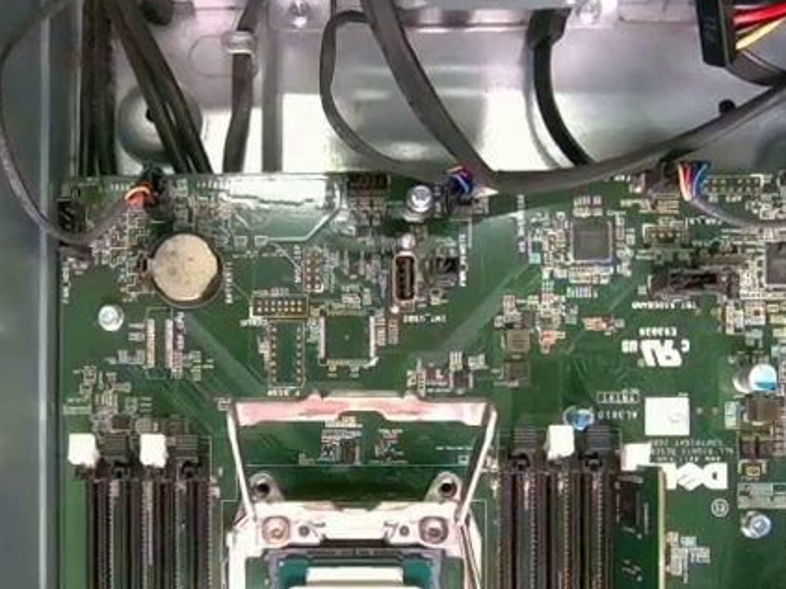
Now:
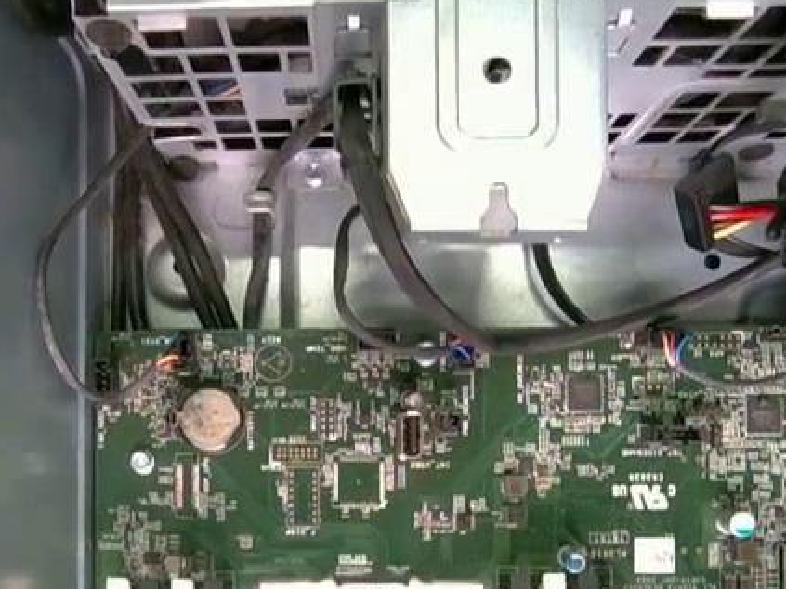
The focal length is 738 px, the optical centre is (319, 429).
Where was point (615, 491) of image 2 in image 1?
[625, 347]
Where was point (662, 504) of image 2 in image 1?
[675, 361]
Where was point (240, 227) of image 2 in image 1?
[219, 75]
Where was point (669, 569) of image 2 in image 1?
[683, 431]
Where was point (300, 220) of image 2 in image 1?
[283, 64]
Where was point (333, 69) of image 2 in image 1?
out of view
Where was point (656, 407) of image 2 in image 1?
[669, 256]
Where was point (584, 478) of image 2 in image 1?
[591, 332]
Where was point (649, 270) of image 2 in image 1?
[660, 117]
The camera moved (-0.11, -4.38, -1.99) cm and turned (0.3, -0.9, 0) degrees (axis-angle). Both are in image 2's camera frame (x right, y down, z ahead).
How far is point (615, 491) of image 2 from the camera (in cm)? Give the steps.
Match in image 1: (625, 347)
Lens distortion: small
Corrected for the turn = (625, 347) rotated by (-0.3, 0.9, 0) degrees = (638, 350)
Parallax in y = 350 - 491 = -141 px
Pixels from centre = 350 - 429 = -79 px
Depth = (focal length * move down - pixels from centre * move ahead) / parallax = (738 * (-4.38) - (-79) * (-1.99)) / (-141) = (-3232.44 - 157.21) / (-141) = -3389.65 / (-141) = 24.0 cm
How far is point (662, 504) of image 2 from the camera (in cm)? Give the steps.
Match in image 1: (675, 361)
Lens distortion: small
Corrected for the turn = (675, 361) rotated by (-0.3, 0.9, 0) degrees = (689, 364)
Parallax in y = 364 - 504 = -140 px
Pixels from centre = 364 - 429 = -65 px
Depth = (focal length * move down - pixels from centre * move ahead) / parallax = (738 * (-4.38) - (-65) * (-1.99)) / (-140) = (-3232.44 - 129.35) / (-140) = -3361.79 / (-140) = 24.0 cm
